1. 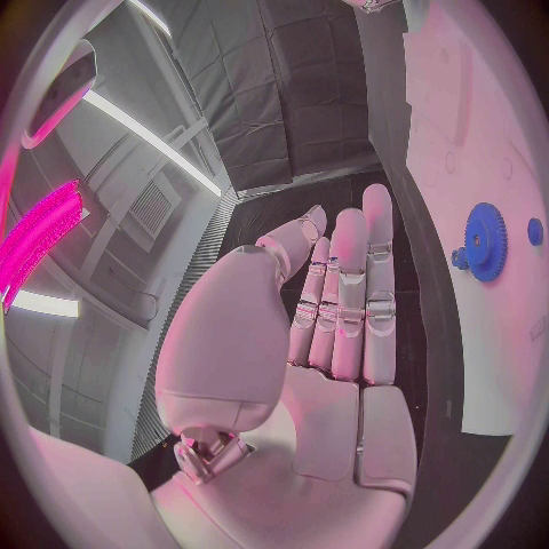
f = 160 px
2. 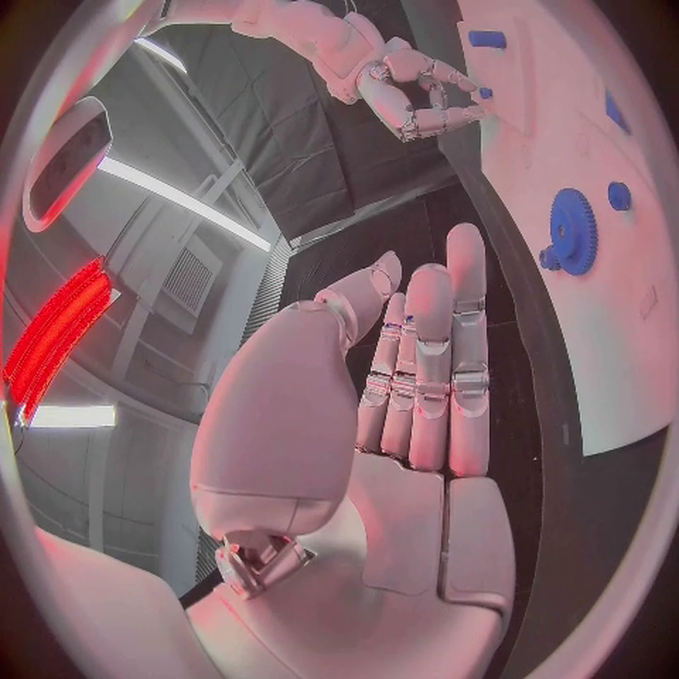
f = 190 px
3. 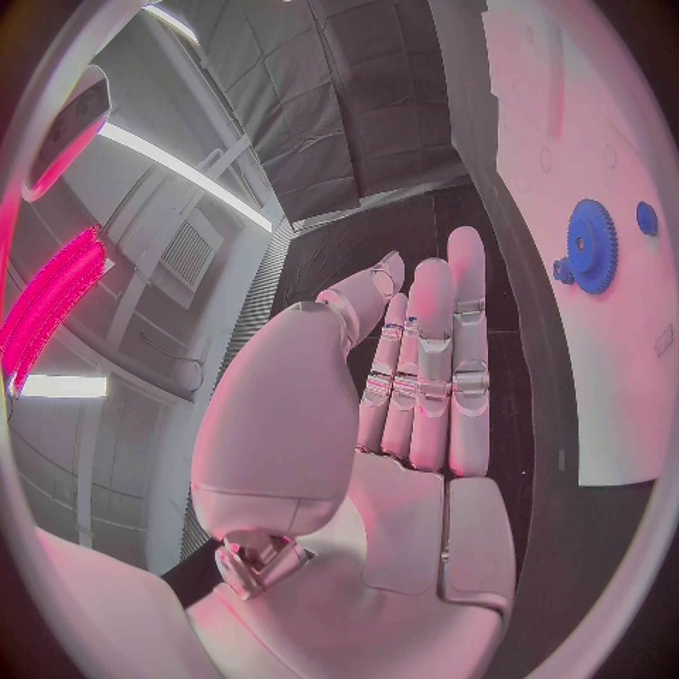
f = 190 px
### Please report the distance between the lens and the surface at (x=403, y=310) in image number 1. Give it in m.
Estimated at 0.57 m.

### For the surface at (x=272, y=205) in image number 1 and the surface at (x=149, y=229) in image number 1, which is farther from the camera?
It's the surface at (x=149, y=229) in image number 1.

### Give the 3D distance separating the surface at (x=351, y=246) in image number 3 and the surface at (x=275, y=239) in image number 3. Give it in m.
Somewhere around 0.95 m.

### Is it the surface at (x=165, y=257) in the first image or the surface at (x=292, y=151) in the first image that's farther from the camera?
The surface at (x=165, y=257) in the first image is the more distant one.

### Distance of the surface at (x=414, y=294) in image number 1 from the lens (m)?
Around 0.56 m.

